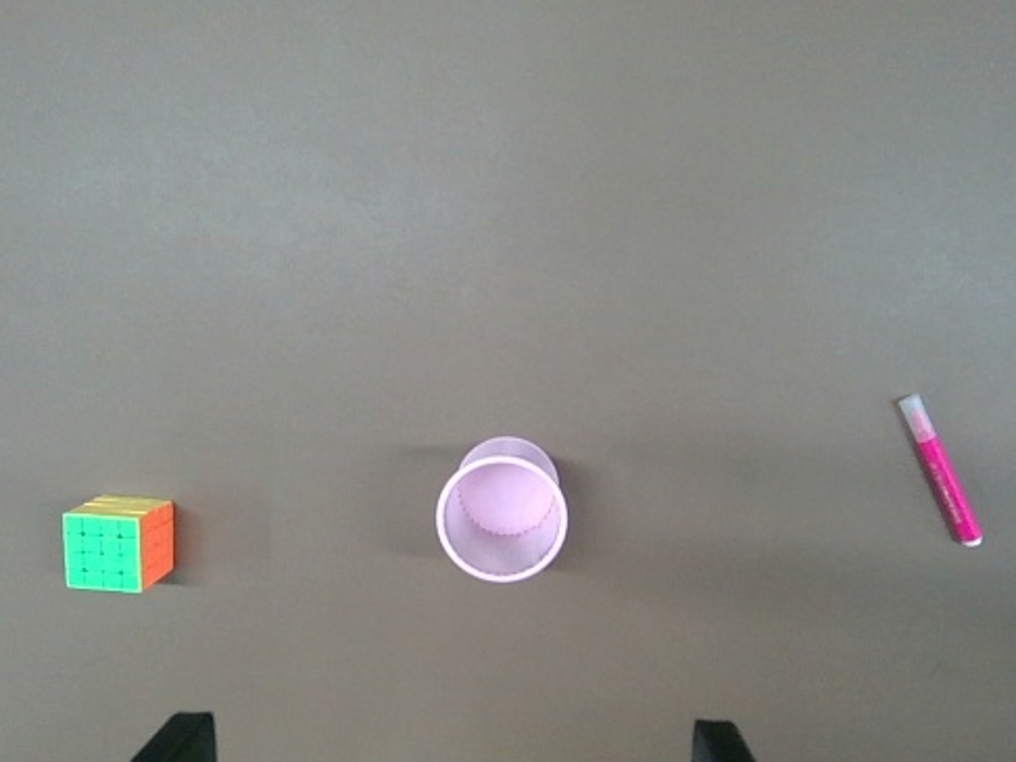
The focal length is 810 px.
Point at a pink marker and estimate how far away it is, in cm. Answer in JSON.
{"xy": [931, 449], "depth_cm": 62.6}
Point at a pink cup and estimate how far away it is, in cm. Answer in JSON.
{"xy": [501, 506], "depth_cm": 64.2}
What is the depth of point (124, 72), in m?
0.601
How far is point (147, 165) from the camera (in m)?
0.614
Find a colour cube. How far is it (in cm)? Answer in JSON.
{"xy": [115, 537], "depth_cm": 61.2}
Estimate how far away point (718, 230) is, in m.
0.606
